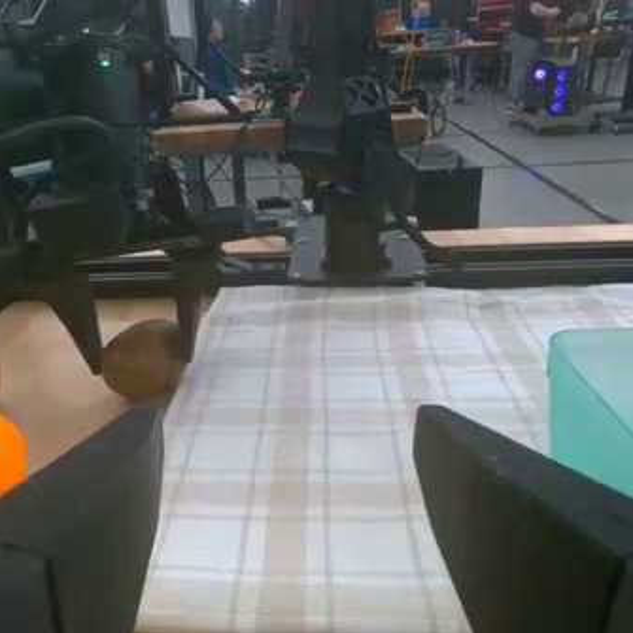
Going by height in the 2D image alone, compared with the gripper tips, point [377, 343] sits higher.
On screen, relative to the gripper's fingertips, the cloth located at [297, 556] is lower.
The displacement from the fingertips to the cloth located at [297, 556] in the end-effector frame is 1.7 cm right, 14.0 cm down and 13.5 cm forward.
